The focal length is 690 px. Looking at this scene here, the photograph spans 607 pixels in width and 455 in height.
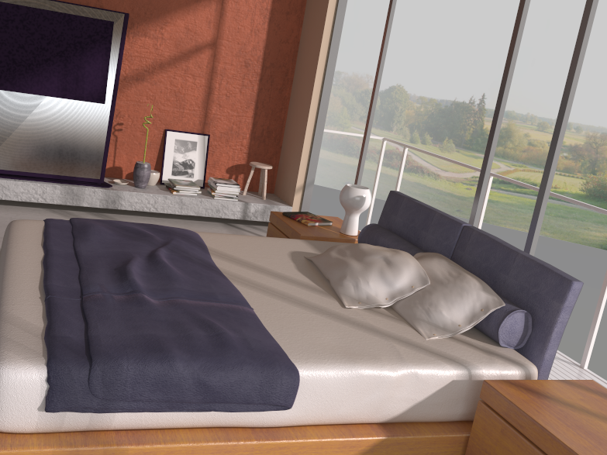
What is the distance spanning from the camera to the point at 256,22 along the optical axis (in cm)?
683

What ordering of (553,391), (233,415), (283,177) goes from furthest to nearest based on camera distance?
1. (283,177)
2. (553,391)
3. (233,415)

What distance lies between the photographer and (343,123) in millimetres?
23862

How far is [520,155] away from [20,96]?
62.4 ft

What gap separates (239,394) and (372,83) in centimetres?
2174

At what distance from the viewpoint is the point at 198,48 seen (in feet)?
22.0

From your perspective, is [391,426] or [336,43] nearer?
[391,426]

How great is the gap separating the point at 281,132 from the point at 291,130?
0.22m

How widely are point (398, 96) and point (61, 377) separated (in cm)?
2184

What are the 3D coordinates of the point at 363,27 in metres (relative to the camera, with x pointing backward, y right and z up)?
(-23.11, 2.01, 6.75)

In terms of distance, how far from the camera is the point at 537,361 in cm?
315

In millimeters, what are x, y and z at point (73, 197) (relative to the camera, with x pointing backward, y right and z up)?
(-6082, -2070, 271)

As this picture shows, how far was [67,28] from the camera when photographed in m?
5.83

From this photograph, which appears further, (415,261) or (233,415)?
(415,261)

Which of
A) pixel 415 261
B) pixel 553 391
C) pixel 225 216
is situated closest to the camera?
pixel 553 391

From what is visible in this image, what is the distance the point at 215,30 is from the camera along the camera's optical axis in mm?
6703

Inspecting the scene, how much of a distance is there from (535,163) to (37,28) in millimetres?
19082

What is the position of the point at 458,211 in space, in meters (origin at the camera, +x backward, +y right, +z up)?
(-23.19, 5.15, 0.52)

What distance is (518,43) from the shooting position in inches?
163

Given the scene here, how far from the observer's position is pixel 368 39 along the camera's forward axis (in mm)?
23121

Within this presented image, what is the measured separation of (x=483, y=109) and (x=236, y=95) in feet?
55.5

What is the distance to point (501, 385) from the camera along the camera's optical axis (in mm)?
2760

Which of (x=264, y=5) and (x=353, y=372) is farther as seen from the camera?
(x=264, y=5)
